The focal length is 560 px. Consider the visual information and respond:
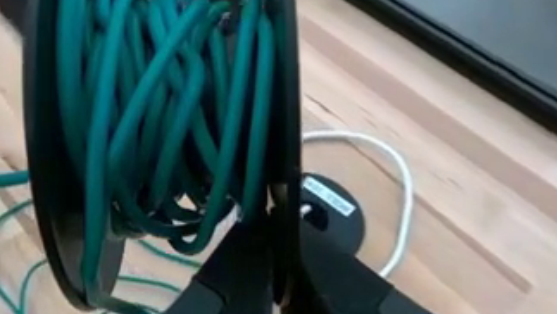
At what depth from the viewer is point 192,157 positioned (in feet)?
0.328

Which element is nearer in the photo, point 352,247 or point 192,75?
point 192,75

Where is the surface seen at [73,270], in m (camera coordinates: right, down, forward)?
(-0.036, 0.020, 0.095)

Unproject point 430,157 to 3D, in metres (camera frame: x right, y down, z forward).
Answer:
(0.109, 0.000, 0.421)

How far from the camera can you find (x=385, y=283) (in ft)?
0.254

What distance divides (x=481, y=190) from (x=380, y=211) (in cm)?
8.1

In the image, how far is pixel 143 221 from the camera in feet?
0.323

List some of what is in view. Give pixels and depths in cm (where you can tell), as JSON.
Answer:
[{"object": "black spool", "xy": [49, 119], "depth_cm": 8.7}, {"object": "thin white cord", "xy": [407, 199]}]

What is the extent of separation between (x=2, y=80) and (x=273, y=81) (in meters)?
0.374

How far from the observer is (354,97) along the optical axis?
0.452 metres

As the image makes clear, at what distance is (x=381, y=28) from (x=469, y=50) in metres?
0.079

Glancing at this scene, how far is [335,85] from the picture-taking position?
1.502ft

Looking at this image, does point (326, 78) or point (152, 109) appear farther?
point (326, 78)

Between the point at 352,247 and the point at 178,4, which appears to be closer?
the point at 178,4

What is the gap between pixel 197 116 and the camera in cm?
9.6

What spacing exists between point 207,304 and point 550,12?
2227 mm

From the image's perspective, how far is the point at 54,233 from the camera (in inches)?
3.43

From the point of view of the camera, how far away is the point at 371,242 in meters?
0.364
